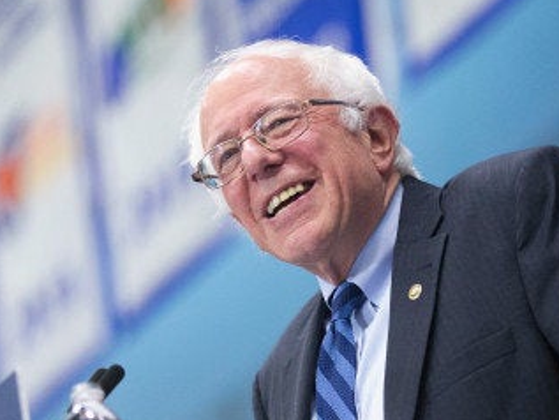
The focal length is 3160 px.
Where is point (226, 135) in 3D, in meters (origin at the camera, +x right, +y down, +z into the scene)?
(-0.08, -0.12, 4.94)

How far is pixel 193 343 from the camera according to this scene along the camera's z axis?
27.0 feet

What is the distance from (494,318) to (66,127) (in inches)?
200

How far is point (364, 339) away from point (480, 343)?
39 centimetres

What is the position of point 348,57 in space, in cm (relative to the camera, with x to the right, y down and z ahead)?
(11, -25, 518)

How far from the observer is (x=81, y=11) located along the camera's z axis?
9.25m

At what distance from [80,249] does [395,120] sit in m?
3.83

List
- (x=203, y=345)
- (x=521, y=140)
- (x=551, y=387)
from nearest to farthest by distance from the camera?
(x=551, y=387) < (x=521, y=140) < (x=203, y=345)

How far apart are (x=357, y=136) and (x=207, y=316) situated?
10.7ft

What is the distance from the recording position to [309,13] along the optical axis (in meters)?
7.87

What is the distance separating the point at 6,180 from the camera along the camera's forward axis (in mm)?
9456

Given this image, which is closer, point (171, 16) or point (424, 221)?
point (424, 221)

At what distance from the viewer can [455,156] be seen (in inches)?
280

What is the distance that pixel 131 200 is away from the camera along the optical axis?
8599 mm

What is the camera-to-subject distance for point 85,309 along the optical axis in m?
8.71

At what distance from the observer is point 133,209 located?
8591mm

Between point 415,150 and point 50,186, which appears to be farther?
point 50,186

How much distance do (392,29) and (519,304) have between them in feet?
11.0

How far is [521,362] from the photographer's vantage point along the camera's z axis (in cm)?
405

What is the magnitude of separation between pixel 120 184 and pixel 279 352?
145 inches

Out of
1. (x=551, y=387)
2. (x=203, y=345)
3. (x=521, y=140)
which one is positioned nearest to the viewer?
(x=551, y=387)

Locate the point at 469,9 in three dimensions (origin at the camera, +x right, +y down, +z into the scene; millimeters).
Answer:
(430, -452, 7123)

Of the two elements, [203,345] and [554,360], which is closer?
[554,360]
